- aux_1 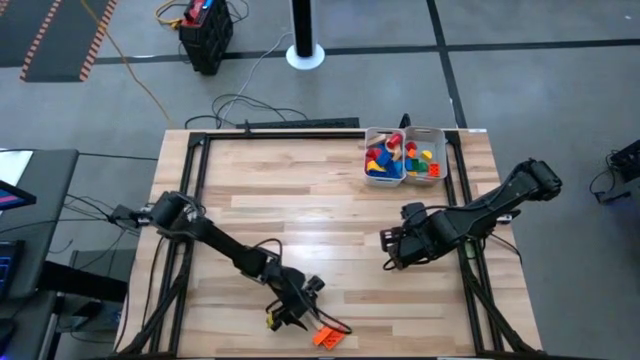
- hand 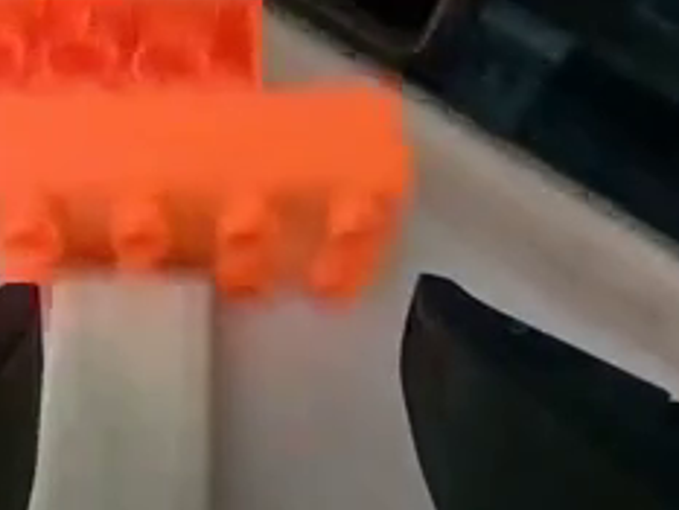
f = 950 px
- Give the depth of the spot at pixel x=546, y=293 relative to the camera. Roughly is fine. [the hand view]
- 18 cm
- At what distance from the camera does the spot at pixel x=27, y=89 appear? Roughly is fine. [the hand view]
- 15 cm
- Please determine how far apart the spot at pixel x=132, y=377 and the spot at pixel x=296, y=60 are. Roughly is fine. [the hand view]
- 8 cm
